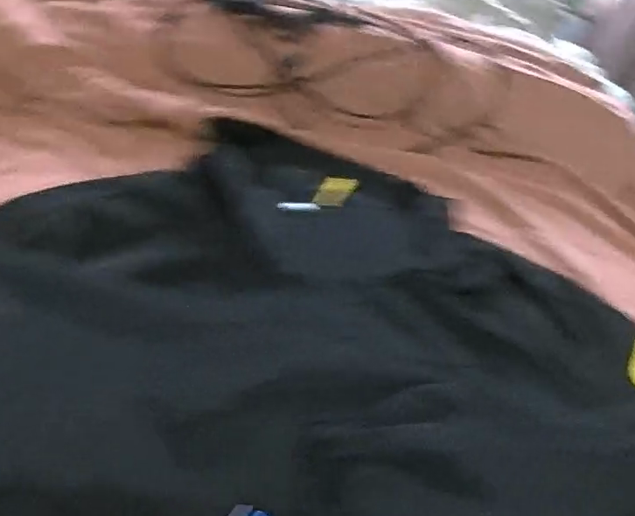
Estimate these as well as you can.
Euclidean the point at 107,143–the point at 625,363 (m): 0.513
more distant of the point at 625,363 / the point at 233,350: point at 625,363
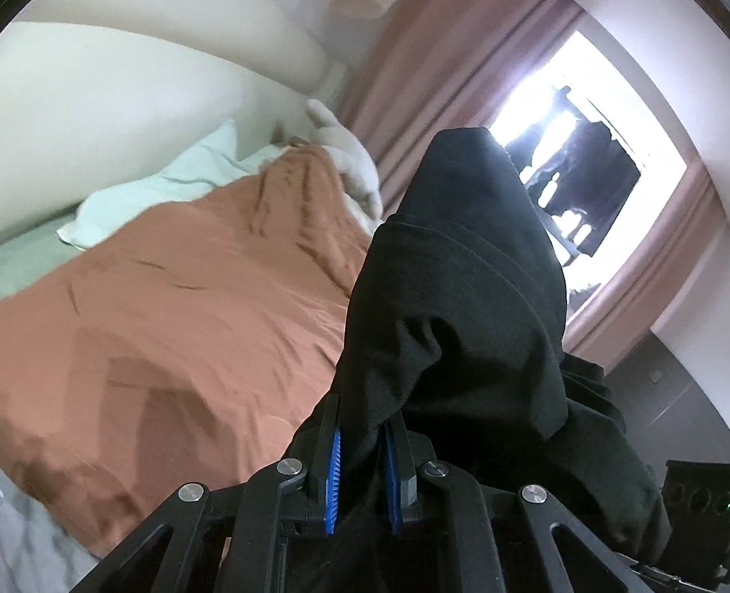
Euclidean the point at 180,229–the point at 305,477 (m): 0.633
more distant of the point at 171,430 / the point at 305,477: point at 171,430
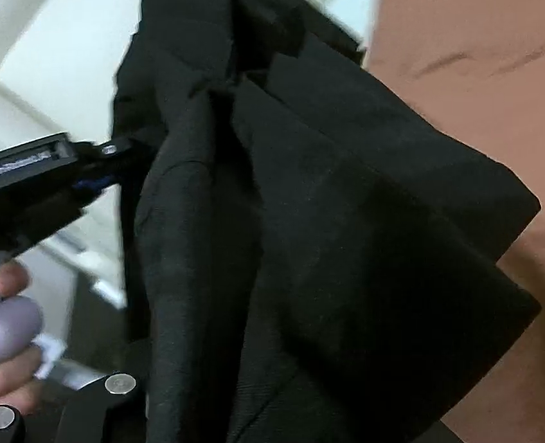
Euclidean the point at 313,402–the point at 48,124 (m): 0.570
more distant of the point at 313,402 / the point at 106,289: point at 106,289
